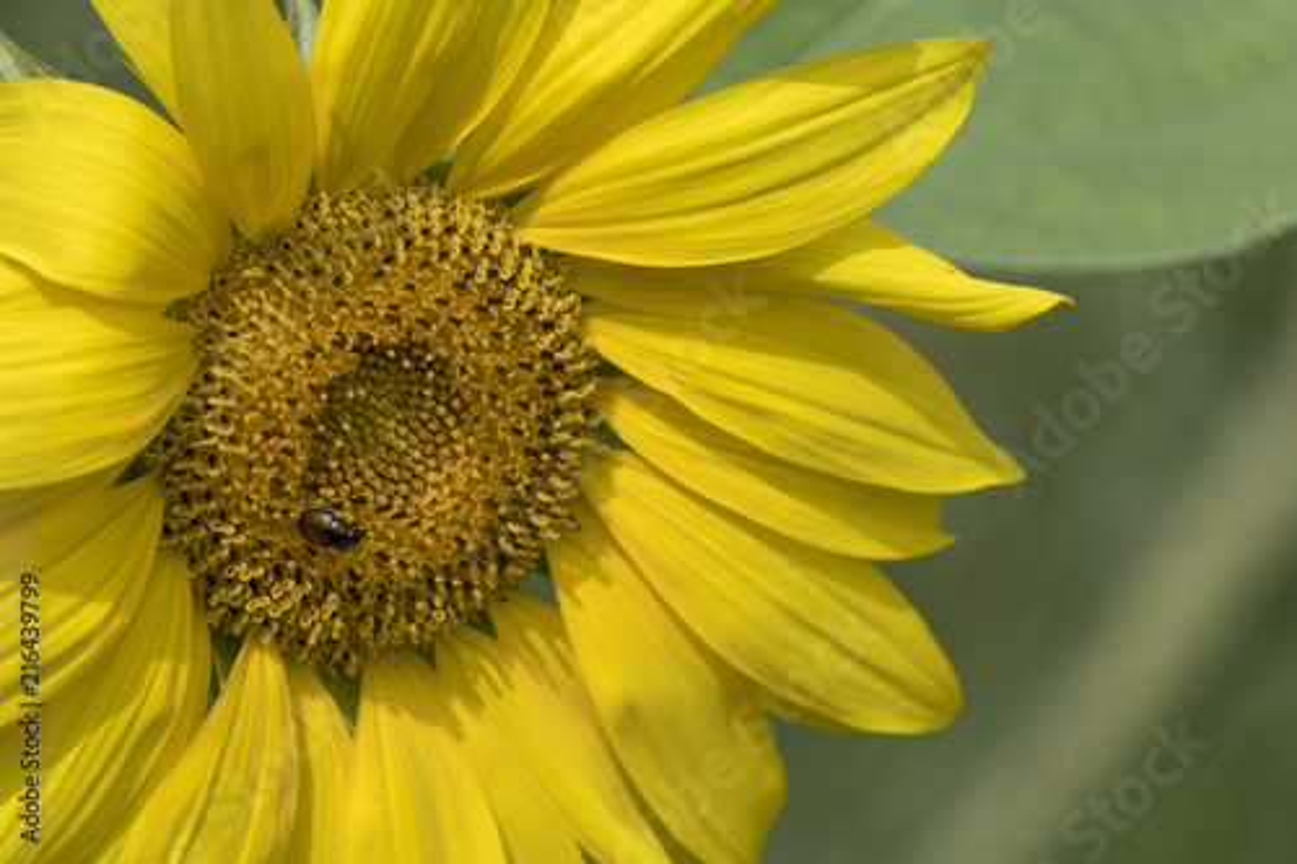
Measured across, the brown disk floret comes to 6 cm.
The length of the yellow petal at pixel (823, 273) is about 5 cm.
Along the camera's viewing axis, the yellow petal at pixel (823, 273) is 26 cm out.
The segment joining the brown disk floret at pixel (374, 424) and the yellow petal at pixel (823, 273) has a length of 6 cm.
